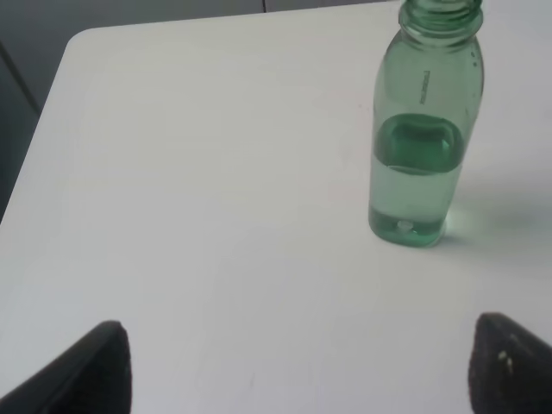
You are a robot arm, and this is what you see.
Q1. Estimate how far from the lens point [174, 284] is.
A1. 0.434 meters

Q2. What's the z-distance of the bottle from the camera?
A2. 0.346 meters

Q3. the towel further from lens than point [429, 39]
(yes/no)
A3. not in view

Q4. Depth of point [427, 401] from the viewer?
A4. 0.360 meters

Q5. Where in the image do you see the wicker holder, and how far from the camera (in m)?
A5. not in frame

